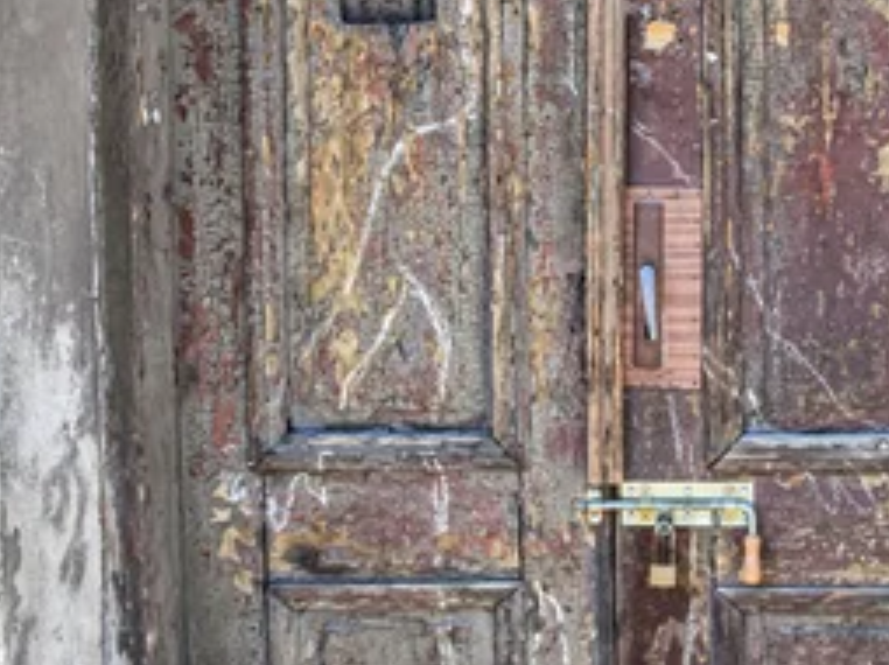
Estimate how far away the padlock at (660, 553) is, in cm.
244.7
